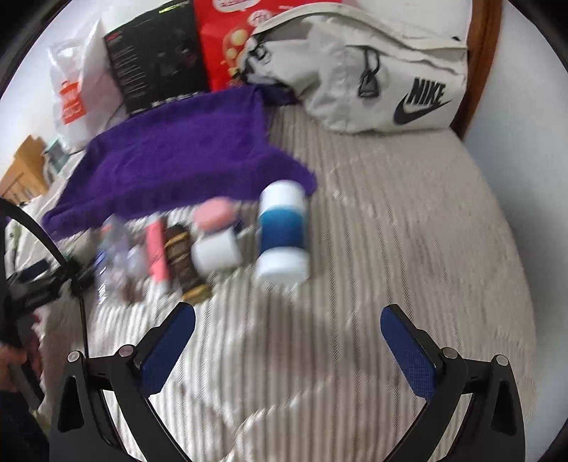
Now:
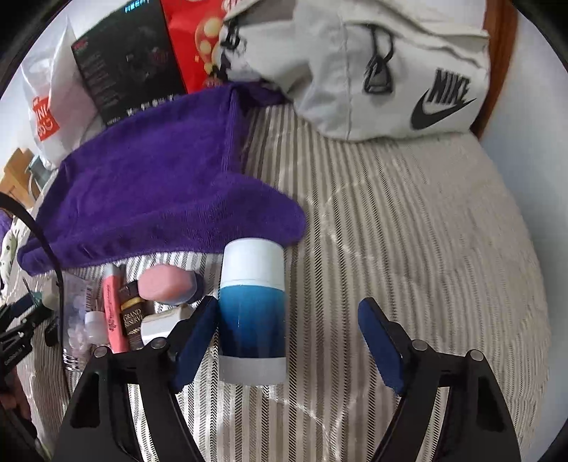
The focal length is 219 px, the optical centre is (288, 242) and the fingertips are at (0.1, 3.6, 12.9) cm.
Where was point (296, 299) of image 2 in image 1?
[311, 229]
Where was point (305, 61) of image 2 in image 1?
[316, 71]
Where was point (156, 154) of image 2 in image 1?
[190, 136]
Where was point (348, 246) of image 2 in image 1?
[347, 199]
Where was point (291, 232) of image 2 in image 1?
[307, 187]
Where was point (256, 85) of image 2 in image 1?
[275, 88]
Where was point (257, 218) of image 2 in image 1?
[286, 175]
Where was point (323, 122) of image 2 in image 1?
[327, 118]
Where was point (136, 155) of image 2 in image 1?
[169, 136]
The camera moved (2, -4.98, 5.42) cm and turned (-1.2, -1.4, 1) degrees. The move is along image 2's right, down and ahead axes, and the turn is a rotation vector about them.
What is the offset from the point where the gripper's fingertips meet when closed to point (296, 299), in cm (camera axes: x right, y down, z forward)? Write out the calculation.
In image 1: (311, 229)
Lens distortion: small
Corrected for the turn = (311, 229) rotated by (1.2, 1.4, -1) degrees = (316, 224)
Parallax in y = 224 - 299 = -75 px
Pixels from centre = 224 - 242 = -18 px
Depth = (focal length × move down - pixels from centre × move ahead) / parallax = (219 × (-4.98) - (-18) × 5.42) / (-75) = (-1090.62 - (-97.56)) / (-75) = -993.06 / (-75) = 13.2 cm
Right of the camera = (x - centre x) × depth / focal length = (296 - 288) × 13.2 / 219 = 0.5 cm
Down from the camera = (y - centre y) × depth / focal length = (299 - 242) × 13.2 / 219 = 3.4 cm
From the fingertips = (right, down, depth) - fingertips = (0.5, 3.4, 13.2) - (0.1, 3.6, 12.9) = (0.4, -0.2, 0.3) cm
Between the fingers? yes
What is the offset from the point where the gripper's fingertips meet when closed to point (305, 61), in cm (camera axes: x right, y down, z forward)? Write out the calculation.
In image 1: (316, 71)
Lens distortion: too large to triangulate
Depth ≈ 14.8 cm
Right of the camera ≈ 1.6 cm
Down from the camera ≈ -16.4 cm
From the fingertips = (right, down, depth) - fingertips = (1.6, -16.4, 14.8) - (0.1, 3.6, 12.9) = (1.5, -20.0, 1.9) cm
Between the fingers? no
